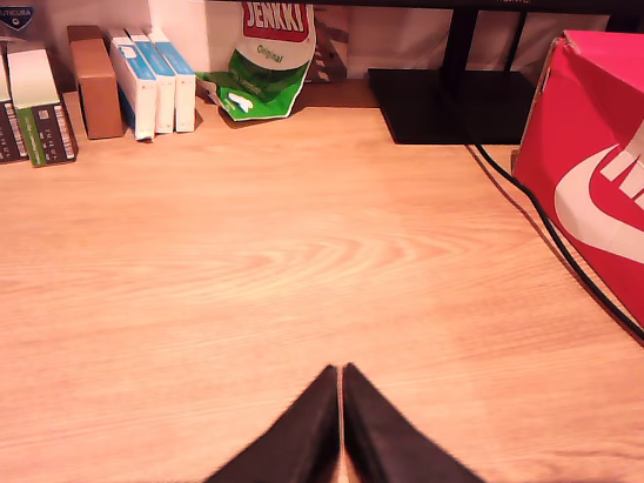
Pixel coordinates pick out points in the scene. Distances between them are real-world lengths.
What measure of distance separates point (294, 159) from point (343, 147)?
2.05 inches

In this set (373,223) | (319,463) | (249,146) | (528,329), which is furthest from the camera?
(249,146)

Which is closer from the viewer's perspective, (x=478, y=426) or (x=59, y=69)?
(x=478, y=426)

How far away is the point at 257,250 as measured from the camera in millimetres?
359

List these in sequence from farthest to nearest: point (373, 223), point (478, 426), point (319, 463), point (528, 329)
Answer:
point (373, 223) > point (528, 329) > point (478, 426) > point (319, 463)

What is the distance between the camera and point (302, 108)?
56.1 cm

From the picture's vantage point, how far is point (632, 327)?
30.6 cm

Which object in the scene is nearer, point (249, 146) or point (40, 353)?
point (40, 353)

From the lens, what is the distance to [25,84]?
441 millimetres

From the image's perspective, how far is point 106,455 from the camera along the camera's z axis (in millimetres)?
232

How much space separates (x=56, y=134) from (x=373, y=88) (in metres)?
0.326

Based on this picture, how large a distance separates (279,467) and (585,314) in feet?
0.958

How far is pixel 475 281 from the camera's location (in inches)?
13.51

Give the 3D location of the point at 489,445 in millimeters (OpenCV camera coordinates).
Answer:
(78, 96, 244)

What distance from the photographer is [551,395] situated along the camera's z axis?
27.0cm

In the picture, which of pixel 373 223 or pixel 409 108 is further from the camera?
pixel 409 108

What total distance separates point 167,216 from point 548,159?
0.287 m

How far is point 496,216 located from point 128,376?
0.932 feet

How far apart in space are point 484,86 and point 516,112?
0.075m

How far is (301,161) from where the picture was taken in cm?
46.7

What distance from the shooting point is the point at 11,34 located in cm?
54.1

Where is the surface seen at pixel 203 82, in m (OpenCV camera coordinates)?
(-0.121, -0.163, 0.558)

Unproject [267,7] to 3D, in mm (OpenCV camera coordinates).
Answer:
(-55, -238, 556)
